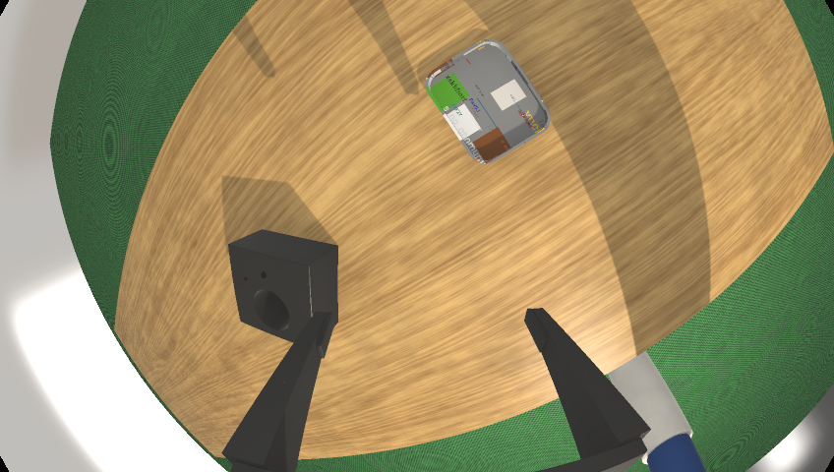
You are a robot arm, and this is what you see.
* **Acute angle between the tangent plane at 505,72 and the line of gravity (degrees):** 90
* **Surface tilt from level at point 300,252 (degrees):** 90
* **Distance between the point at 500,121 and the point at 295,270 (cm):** 19
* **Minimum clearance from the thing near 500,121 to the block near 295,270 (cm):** 14
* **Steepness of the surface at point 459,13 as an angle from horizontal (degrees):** 0
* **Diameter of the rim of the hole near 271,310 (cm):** 4
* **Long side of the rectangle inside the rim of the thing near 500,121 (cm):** 8
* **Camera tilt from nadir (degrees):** 21
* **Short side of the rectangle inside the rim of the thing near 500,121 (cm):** 6
